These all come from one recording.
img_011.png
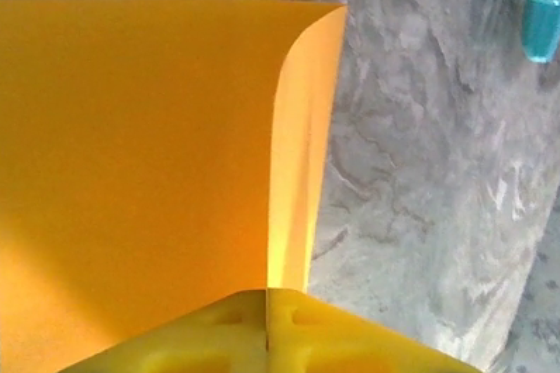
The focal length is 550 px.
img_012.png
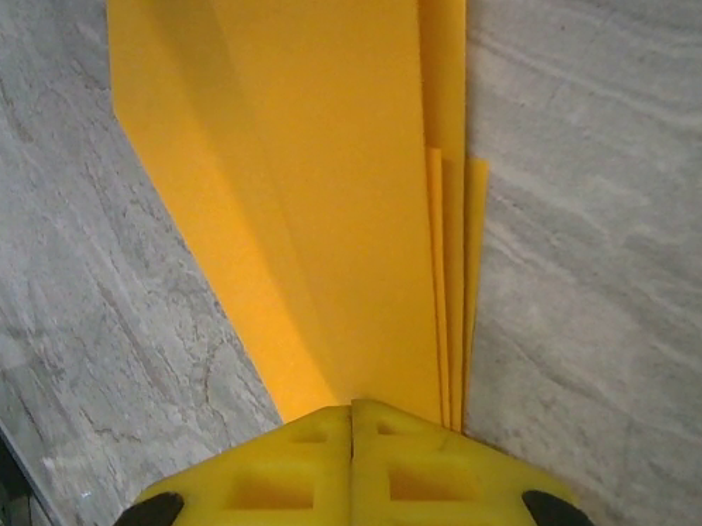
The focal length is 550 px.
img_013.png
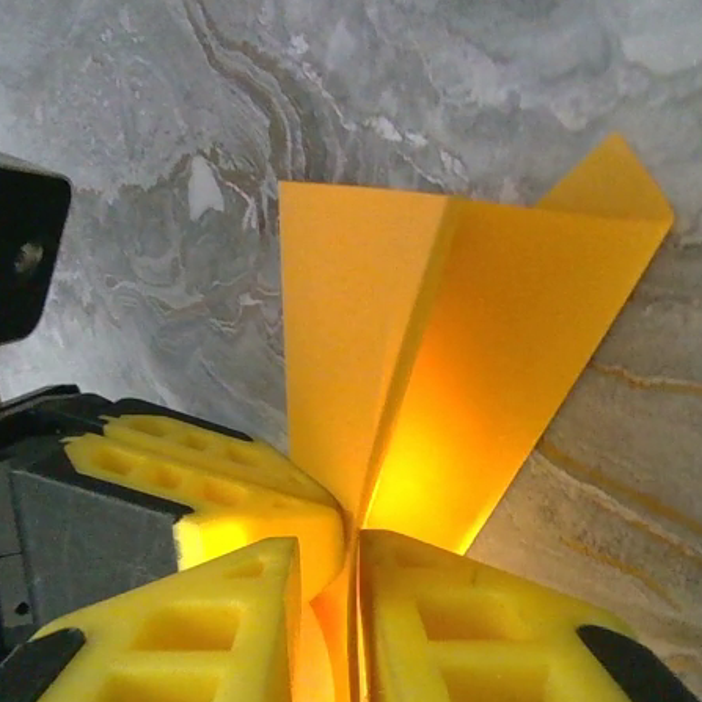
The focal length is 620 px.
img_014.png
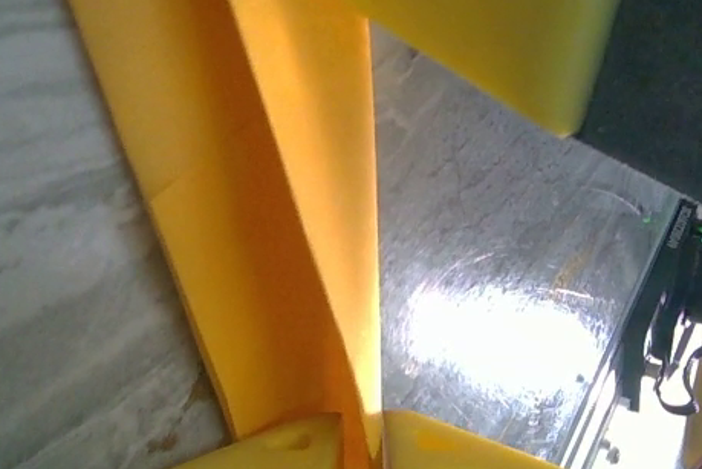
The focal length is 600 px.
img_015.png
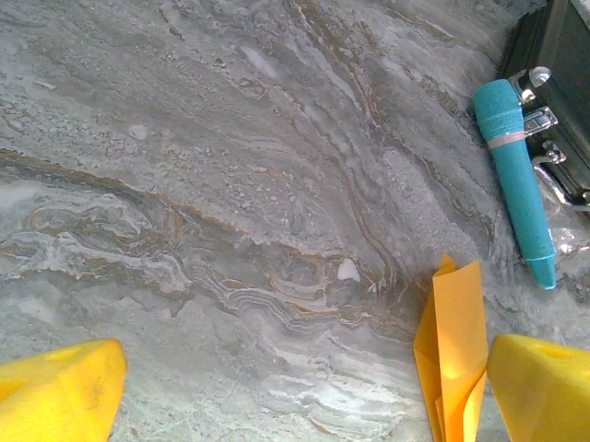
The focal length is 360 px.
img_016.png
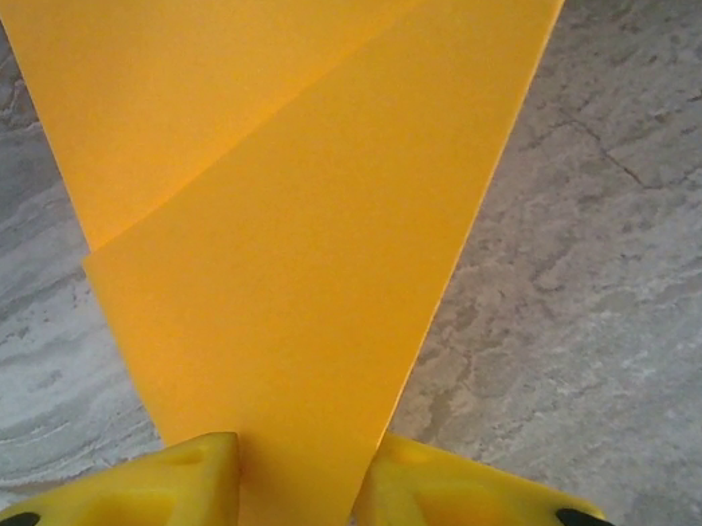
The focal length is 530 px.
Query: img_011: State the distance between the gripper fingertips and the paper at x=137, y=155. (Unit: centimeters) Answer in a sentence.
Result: That's about 3.8 cm.
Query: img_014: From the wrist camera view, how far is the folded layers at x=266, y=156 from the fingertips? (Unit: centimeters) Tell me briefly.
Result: Approximately 4.8 cm.
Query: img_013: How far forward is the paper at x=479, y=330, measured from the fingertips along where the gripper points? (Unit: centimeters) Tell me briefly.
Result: Around 2.1 cm forward.
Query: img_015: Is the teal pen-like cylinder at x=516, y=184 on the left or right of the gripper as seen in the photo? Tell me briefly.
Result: Right, that's it.
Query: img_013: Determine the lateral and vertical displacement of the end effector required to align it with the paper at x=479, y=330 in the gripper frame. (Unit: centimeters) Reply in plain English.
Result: 2.4 cm to the right and 2.9 cm up to line up with the paper at x=479, y=330.
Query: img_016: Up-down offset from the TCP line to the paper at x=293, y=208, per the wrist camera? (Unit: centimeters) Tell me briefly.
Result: Roughly 3.8 cm up.
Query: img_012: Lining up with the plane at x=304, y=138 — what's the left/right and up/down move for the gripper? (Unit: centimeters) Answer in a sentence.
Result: Shift it 0.8 cm to the left and 4.6 cm up.
